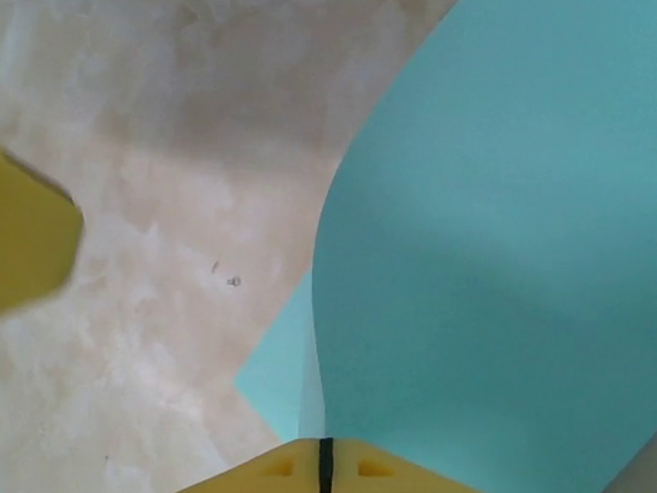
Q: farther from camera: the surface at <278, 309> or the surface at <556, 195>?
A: the surface at <278, 309>
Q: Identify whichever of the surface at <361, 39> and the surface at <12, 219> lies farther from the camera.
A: the surface at <361, 39>
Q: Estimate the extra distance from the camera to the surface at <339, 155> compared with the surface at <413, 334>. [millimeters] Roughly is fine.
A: 25 mm
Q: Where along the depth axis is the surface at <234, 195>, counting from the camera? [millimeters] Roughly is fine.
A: 190 mm
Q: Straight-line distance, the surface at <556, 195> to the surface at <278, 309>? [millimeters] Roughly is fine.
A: 86 mm
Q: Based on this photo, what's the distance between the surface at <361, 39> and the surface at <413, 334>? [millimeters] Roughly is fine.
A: 94 mm
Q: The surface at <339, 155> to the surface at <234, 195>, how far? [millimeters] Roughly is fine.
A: 41 mm
